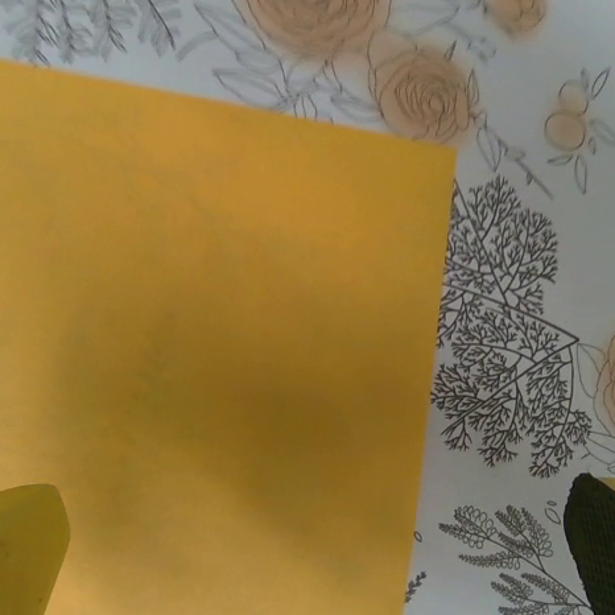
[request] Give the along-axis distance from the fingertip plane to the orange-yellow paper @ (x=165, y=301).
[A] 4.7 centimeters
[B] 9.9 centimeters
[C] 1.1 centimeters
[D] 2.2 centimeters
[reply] [A] 4.7 centimeters
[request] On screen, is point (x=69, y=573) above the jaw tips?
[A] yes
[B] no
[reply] [B] no
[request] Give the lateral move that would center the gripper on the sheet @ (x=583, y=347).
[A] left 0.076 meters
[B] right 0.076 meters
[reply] [B] right 0.076 meters
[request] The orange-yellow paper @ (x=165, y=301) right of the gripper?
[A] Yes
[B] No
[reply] [B] No
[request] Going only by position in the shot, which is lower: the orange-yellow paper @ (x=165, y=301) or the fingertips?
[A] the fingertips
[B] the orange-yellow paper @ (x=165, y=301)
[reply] [A] the fingertips
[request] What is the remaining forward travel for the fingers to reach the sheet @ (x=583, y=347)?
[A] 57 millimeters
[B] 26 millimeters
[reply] [A] 57 millimeters
